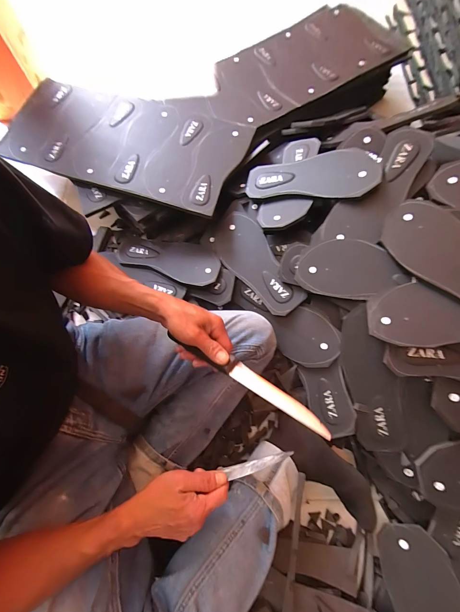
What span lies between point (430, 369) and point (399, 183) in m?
0.324

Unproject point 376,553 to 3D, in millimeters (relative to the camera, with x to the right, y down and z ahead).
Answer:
(261, 444, 453)

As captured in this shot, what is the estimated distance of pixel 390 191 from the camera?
497mm

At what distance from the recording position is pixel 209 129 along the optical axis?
65.3 cm

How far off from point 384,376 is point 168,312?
366mm

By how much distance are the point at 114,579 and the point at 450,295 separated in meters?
0.601

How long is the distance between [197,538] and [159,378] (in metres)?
0.237

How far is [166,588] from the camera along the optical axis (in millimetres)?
318

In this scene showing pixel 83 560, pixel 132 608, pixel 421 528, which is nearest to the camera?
pixel 83 560

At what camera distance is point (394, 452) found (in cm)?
43.4

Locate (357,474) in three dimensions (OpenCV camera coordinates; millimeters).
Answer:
(213, 286, 436)

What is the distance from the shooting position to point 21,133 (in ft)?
2.133

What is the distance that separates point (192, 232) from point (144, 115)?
0.295 m

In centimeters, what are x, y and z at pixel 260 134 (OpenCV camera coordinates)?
(7.2, -40.6, 66.9)

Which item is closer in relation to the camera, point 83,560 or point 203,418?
point 83,560

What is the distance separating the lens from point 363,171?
492 millimetres

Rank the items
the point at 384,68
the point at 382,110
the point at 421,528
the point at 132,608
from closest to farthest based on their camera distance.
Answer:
the point at 132,608
the point at 421,528
the point at 384,68
the point at 382,110

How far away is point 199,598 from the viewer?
307 millimetres

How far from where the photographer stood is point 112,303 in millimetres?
390

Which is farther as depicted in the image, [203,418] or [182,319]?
[203,418]

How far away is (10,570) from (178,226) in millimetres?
634

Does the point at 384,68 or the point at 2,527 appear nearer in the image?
the point at 2,527

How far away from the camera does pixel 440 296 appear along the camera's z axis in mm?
405
